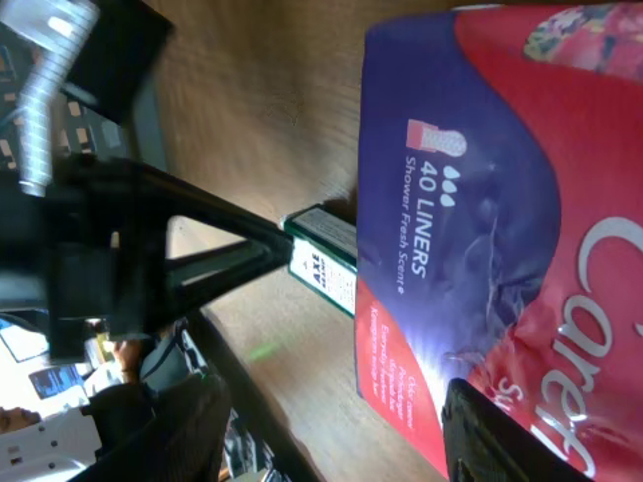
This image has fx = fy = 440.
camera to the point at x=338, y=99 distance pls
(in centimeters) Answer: 20.9 cm or so.
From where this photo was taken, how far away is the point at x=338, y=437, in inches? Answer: It's 12.9 in away.
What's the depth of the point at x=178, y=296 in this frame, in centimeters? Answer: Looks like 19.1 cm.
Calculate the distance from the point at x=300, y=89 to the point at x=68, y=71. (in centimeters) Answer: Approximately 11.2 cm.
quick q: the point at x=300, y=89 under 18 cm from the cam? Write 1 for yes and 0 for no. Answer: 0
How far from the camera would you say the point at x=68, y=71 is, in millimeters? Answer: 156 mm, roughly.
